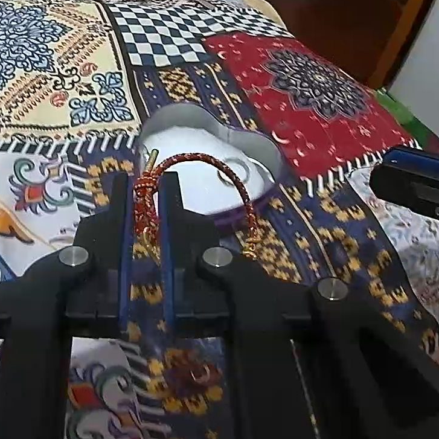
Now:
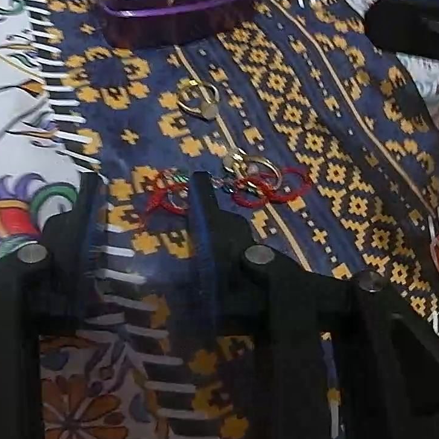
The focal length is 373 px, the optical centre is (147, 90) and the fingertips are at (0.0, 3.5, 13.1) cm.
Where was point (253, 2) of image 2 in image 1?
[269, 198]
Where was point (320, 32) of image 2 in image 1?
[323, 225]
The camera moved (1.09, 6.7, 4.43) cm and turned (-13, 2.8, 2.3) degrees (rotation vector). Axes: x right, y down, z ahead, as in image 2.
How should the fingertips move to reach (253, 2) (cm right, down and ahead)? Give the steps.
Same point in image 1: (269, 198)
Lens distortion: too large to triangulate
Depth by eye: about 19.7 cm
Right of the camera: about 5.9 cm
Down from the camera: about -4.9 cm
Offset = (right, down, depth) - fingertips = (5.9, -4.9, 19.7) - (0.0, 3.5, 13.1) = (5.9, -8.4, 6.6) cm
Would the fingertips close on that exact spot? no
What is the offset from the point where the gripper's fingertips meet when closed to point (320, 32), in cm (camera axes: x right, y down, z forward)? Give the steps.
Same point in image 1: (323, 225)
Lens distortion: too large to triangulate
Depth by eye: about 19.5 cm
Right of the camera: about 9.9 cm
Down from the camera: about -3.3 cm
Offset = (right, down, depth) - fingertips = (9.9, -3.3, 19.5) - (0.0, 3.5, 13.1) = (9.9, -6.8, 6.4) cm
Would the fingertips close on that exact spot? no
